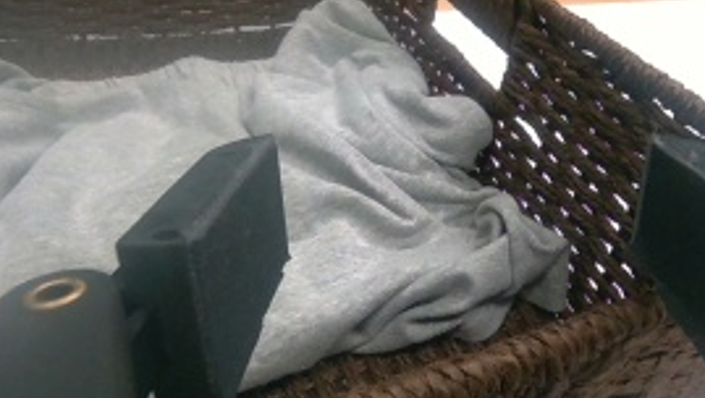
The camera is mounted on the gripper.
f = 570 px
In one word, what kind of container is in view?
Basket

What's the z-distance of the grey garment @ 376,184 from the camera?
It's about 24.2 centimetres away.

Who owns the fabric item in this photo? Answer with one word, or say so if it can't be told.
Unknown

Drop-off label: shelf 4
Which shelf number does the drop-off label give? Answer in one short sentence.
The label gives shelf 4.

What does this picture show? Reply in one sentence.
A crumpled light grey cloth lies in a dark brown woven basket, with the dark jaws of a gripper in the foreground.

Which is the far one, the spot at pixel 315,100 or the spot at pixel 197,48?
The spot at pixel 197,48, it's more distant.

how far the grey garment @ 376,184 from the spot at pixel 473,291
That's roughly 6.4 centimetres.

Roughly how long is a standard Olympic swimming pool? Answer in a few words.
About 50 metres

